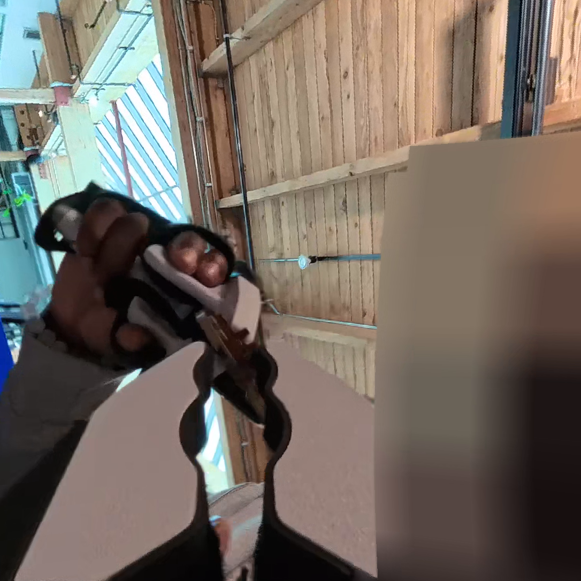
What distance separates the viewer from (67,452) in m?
0.077

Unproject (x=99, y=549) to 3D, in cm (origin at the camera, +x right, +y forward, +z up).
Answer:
(-3.0, 5.8, -4.1)

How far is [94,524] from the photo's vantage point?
6.2 centimetres

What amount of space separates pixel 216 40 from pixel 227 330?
5.289 m

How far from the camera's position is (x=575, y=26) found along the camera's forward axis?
2.524 meters

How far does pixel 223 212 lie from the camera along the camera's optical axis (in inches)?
198.55

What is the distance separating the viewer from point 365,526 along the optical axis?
0.219 ft

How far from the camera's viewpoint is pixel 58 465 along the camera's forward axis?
7.4 centimetres

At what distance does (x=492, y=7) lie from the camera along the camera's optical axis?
2.824m

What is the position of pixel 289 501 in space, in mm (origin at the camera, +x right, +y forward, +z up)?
(0, 70, -37)

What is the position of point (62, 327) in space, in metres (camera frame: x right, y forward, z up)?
(-0.152, 0.268, -0.026)

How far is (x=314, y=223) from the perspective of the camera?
13.627 ft

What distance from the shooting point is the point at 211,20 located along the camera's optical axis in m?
4.825
